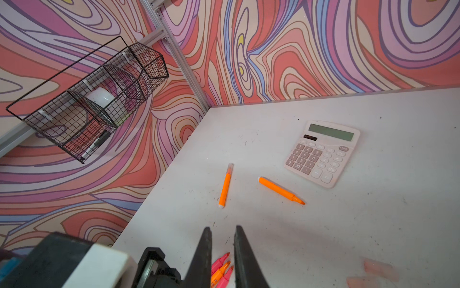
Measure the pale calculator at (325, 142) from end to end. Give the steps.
Physical span ≈ 14.9 cm
Edges: (307, 179), (336, 123)
Apparent span = √((336 - 307)² + (179 - 123)²) = 63 px
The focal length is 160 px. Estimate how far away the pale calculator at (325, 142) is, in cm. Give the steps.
Distance from the camera = focal length · physical span / apparent span = 160 · 14.9 / 63 = 37.8 cm
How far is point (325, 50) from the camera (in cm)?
47.7
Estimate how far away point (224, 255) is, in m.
0.35
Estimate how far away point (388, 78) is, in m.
0.45
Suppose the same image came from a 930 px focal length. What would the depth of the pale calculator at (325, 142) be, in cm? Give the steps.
Distance from the camera = focal length · physical span / apparent span = 930 · 14.9 / 63 = 220.0 cm
